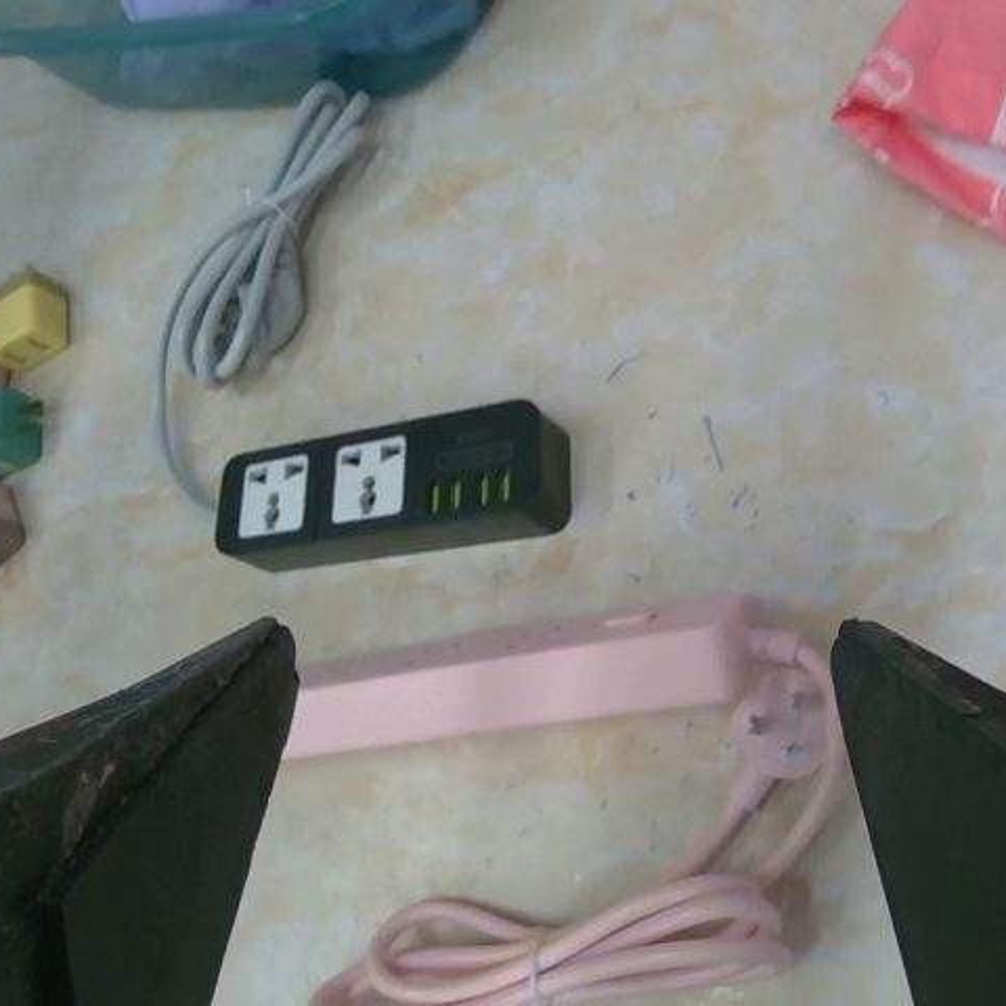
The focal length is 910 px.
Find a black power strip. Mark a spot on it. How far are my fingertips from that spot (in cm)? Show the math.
Where the fingertips would meet: pixel (569, 634), depth: about 14.9 cm
Black power strip: pixel (447, 480), depth: about 36.4 cm
Forward = object depth - fingertip depth = 36.4 - 14.9 = 21.5 cm
Right of the fingertips: about -5.5 cm
Down from the fingertips: about -3.2 cm
Distance = sqrt(forward^2 + right^2 + down^2) = sqrt(21.5^2 + (-5.5)^2 + (-3.2)^2) = 22.4 cm
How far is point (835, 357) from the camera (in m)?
0.353
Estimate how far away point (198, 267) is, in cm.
44.9
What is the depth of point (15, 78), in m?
0.646
